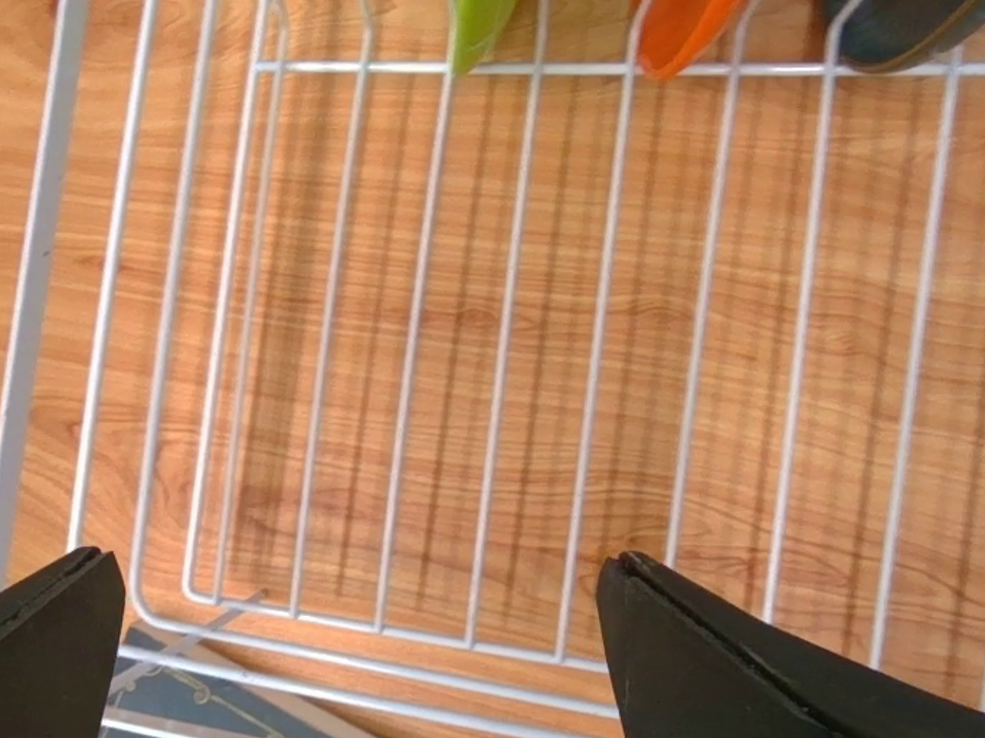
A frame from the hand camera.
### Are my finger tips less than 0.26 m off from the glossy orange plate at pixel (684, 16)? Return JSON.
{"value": true}

